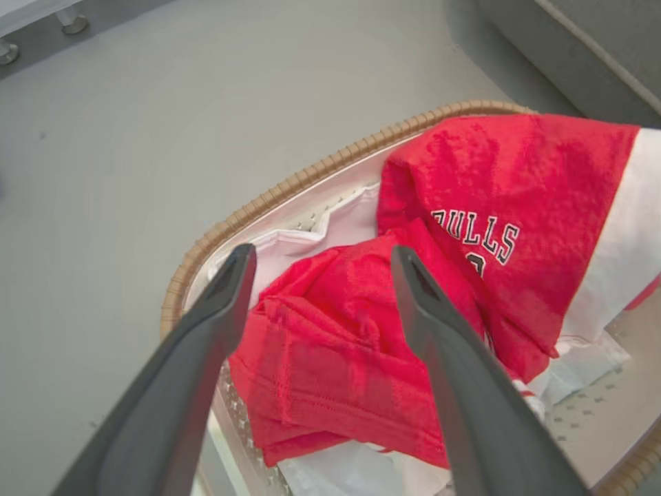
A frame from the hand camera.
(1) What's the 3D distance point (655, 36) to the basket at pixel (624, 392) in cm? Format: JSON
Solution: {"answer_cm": 27.4}
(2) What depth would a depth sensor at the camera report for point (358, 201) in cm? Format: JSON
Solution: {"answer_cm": 26.8}
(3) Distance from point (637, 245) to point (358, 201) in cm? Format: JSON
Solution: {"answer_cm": 16.9}
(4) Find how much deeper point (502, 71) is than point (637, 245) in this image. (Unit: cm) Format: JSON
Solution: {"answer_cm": 25.2}
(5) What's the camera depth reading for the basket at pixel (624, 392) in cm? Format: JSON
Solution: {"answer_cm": 21.5}
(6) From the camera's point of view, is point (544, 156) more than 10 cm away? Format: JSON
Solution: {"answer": true}
